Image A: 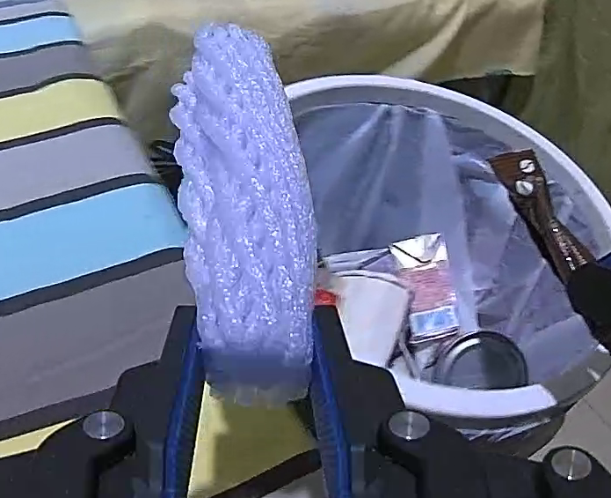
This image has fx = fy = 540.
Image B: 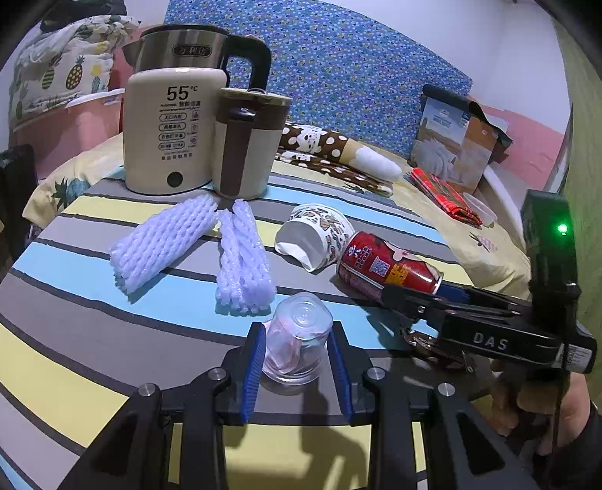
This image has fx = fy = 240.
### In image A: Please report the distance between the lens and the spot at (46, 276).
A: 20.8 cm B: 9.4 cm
A

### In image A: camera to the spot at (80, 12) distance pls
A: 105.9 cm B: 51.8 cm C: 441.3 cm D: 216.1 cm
B

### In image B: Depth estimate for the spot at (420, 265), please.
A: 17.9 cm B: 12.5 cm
A

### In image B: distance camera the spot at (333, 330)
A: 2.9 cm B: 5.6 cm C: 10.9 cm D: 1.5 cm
C

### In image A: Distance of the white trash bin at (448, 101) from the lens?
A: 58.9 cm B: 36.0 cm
B

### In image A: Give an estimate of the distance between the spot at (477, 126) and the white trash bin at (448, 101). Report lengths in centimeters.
2.7 cm

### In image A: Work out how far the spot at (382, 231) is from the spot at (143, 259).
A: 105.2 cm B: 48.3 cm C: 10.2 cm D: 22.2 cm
D

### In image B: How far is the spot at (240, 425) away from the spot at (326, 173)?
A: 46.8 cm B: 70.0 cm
B

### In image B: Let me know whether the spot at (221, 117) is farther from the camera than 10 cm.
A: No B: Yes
B

